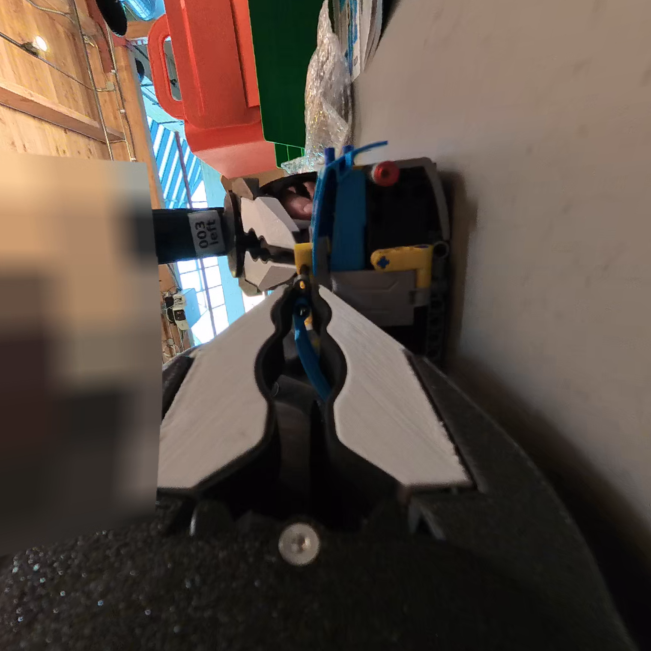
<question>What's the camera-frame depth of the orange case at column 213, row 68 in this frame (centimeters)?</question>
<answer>Roughly 60.6 centimeters</answer>
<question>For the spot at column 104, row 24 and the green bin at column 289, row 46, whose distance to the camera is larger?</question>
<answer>The spot at column 104, row 24</answer>
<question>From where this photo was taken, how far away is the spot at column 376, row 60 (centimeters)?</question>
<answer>Roughly 23.7 centimeters</answer>
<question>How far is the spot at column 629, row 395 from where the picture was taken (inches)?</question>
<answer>Roughly 2.8 inches</answer>
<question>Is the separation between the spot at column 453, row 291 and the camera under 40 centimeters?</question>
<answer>Yes</answer>
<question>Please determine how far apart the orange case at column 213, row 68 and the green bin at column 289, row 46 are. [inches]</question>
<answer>Roughly 10.4 inches</answer>
